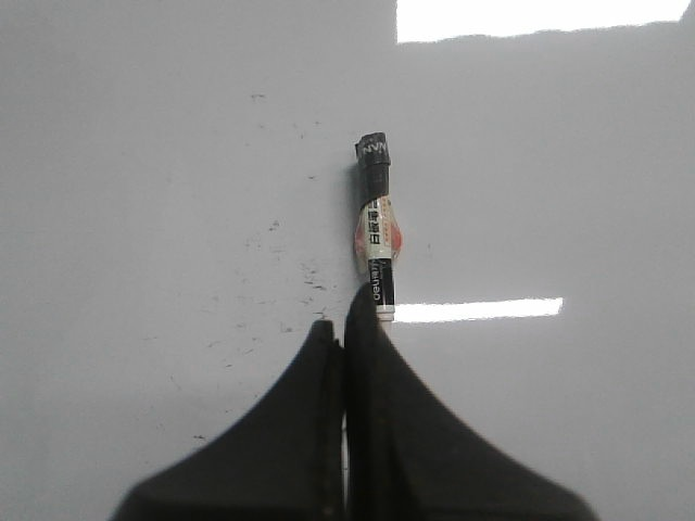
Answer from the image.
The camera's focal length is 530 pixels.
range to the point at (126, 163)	36 centimetres.
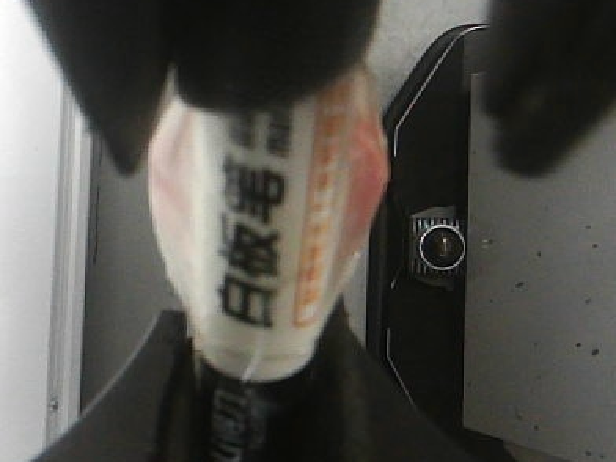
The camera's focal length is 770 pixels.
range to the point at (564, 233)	65 centimetres.
